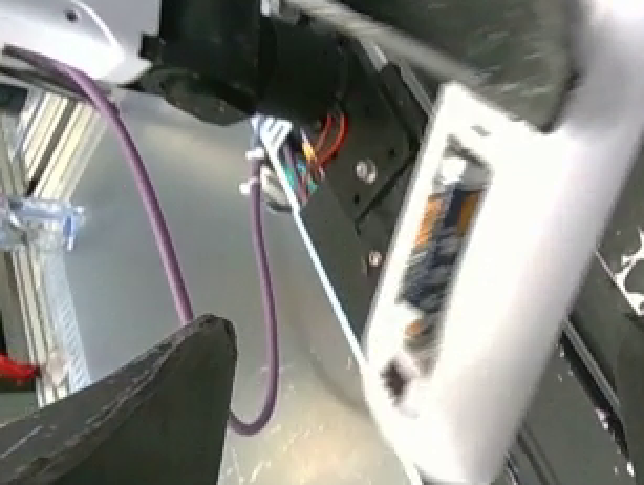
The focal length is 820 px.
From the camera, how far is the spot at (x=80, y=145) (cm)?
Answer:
91.2 centimeters
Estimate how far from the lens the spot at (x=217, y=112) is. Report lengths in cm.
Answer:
49.5 centimeters
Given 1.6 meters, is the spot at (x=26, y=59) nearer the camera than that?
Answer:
yes
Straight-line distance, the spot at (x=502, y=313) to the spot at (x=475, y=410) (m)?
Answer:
0.021 meters
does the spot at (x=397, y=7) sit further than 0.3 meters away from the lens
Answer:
no
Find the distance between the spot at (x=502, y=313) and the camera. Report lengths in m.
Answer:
0.143 meters
